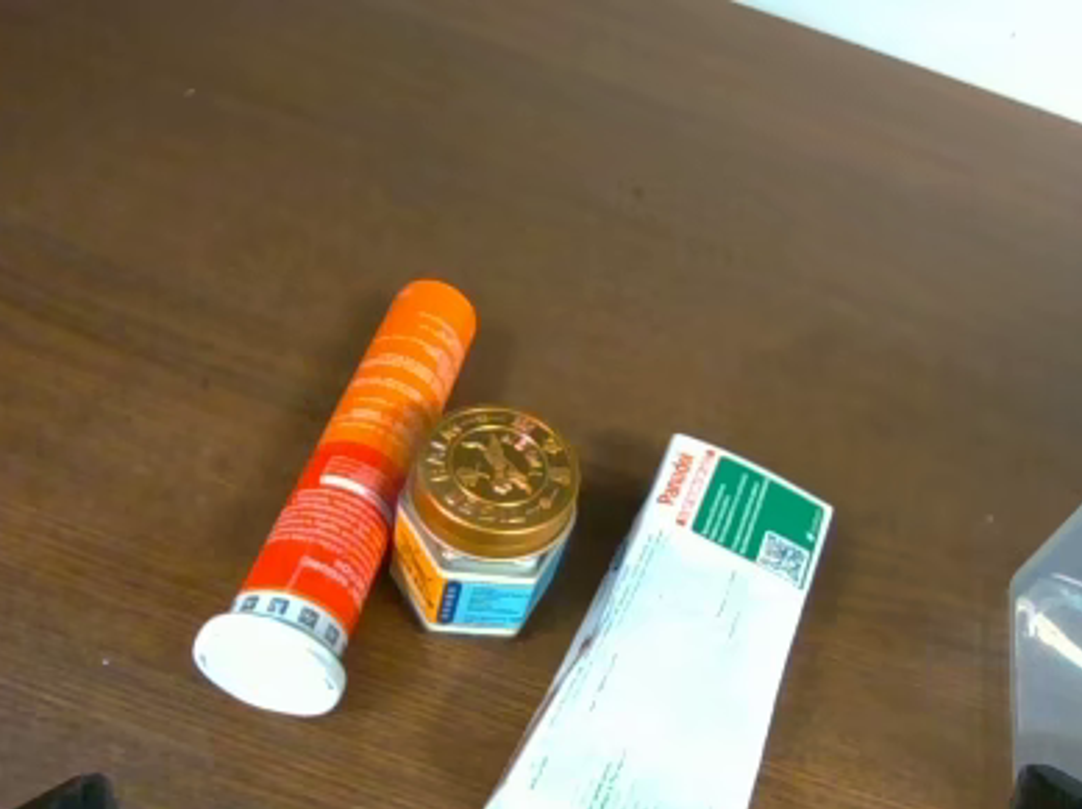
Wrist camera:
In standard image coordinates, is the x value of the orange bottle @ [271, 643] less than half the image width? -> yes
If a divider were set up midway between the gold-capped jar and the orange bottle @ [271, 643], which compartment would the orange bottle @ [271, 643] end up in, from the camera's view: right or left? -> left
Trimming the image from the bottom edge upward, which of the gold-capped jar or the orange bottle @ [271, 643] stays visible longer? -> the gold-capped jar
